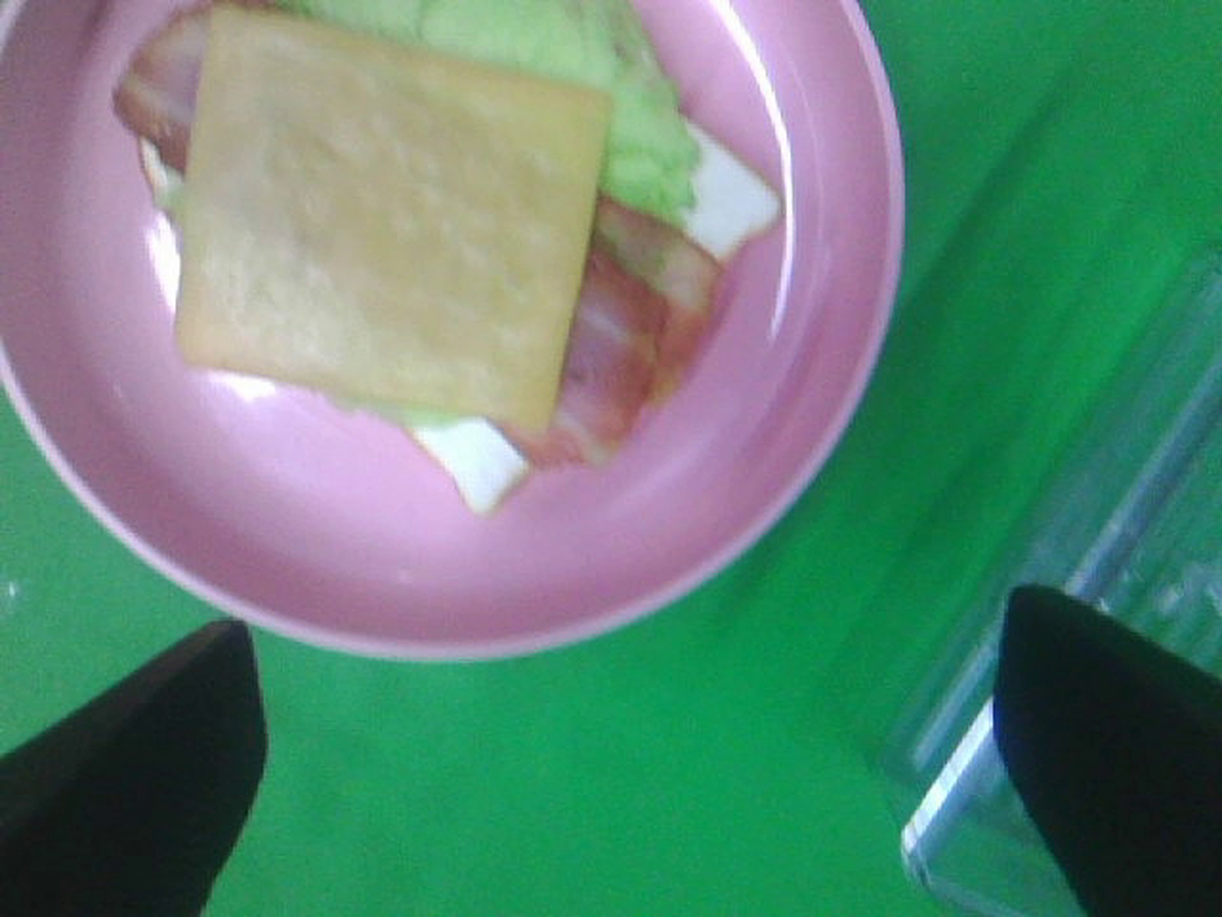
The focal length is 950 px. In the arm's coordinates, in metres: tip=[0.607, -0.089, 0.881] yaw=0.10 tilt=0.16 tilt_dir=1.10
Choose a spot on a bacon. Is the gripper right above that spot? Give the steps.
Bacon: pixel (642, 314)
Where the gripper would land: (563, 453)
Offset right in the image ≈ 0.018 m
Offset up in the image ≈ 0.032 m
Image right, in the arm's axes = (cos(yaw), sin(yaw)) = (cos(0.10), sin(0.10)) = (0.995, 0.100)
Image up, in the arm's axes = (-sin(yaw), cos(yaw)) = (-0.100, 0.995)
Move = offset right × image right + offset up × image up = 0.018 × (0.995, 0.100) + 0.032 × (-0.100, 0.995) = (0.015, 0.034) m
New position = tip + move = (0.607, -0.089) + (0.015, 0.034) = (0.622, -0.055) m
Distance to move = √(0.015² + 0.034²) = 0.037 m
Lined up (within 0.02 m)? 0.037 ≥ 0.02, so no
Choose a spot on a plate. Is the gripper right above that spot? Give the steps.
Plate: pixel (287, 507)
Where the gripper would land: (563, 453)
Offset right in the image ≈ -0.068 m
Offset up in the image ≈ -0.019 m
Image right, in the arm's axes = (cos(yaw), sin(yaw)) = (cos(0.10), sin(0.10)) = (0.995, 0.100)
Image up, in the arm's axes = (-sin(yaw), cos(yaw)) = (-0.100, 0.995)
Move = offset right × image right + offset up × image up = -0.068 × (0.995, 0.100) + (-0.019) × (-0.100, 0.995) = (-0.066, -0.026) m
New position = tip + move = (0.607, -0.089) + (-0.066, -0.026) = (0.541, -0.115) m
Distance to move = √((-0.066)² + (-0.026)²) = 0.071 m
Lined up (within 0.02 m)? 0.071 ≥ 0.02, so no
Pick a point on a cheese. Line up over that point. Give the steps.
Cheese: pixel (388, 209)
Where the gripper would land: (563, 453)
Offset right in the image ≈ -0.040 m
Offset up in the image ≈ 0.055 m
Image right, in the arm's axes = (cos(yaw), sin(yaw)) = (cos(0.10), sin(0.10)) = (0.995, 0.100)
Image up, in the arm's axes = (-sin(yaw), cos(yaw)) = (-0.100, 0.995)
Move = offset right × image right + offset up × image up = -0.040 × (0.995, 0.100) + 0.055 × (-0.100, 0.995) = (-0.045, 0.051) m
New position = tip + move = (0.607, -0.089) + (-0.045, 0.051) = (0.562, -0.038) m
Distance to move = √((-0.045)² + 0.051²) = 0.068 m
Already lined up (within 0.02 m)? 0.068 ≥ 0.02, so no
